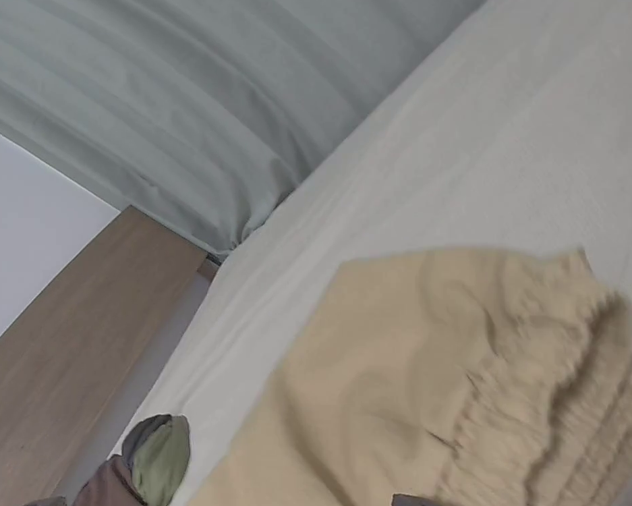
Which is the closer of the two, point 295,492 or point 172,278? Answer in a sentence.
Looking at point 295,492 and point 172,278, the camera sits closer to point 295,492.

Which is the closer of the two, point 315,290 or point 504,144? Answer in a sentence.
Looking at point 315,290 and point 504,144, the camera sits closer to point 504,144.

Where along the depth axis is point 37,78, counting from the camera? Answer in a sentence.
The camera is separated from point 37,78 by 102.3 cm.

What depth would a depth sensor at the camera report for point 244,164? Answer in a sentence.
Point 244,164 is at a depth of 118.1 cm.

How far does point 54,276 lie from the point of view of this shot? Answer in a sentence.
From where the picture was taken, point 54,276 is about 94.5 cm away.

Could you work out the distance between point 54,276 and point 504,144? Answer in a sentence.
Measured in 3D, the distance from point 54,276 to point 504,144 is 121.3 cm.

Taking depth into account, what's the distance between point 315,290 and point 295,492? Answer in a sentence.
The real-world distance between point 315,290 and point 295,492 is approximately 28.2 cm.

